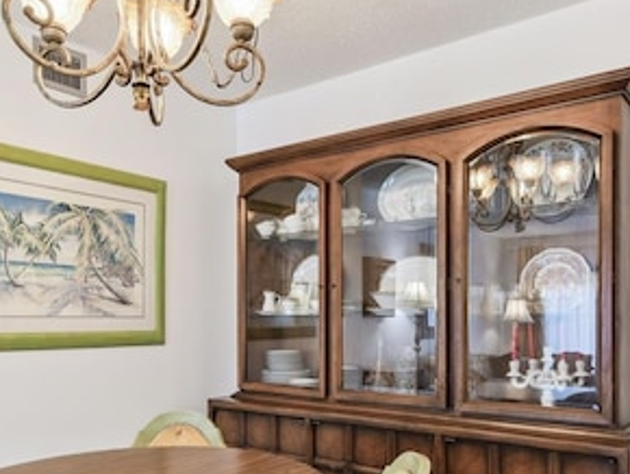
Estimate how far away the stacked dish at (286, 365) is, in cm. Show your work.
Endpoints: (261, 376), (316, 376)
True size ≈ 27.7 cm
Size in pixels = 316 − 261 = 55 px
Focal length ≈ 640 px
Depth = focal length × true size / size in pixels = 640 × 27.7 / 55 = 322.3 cm
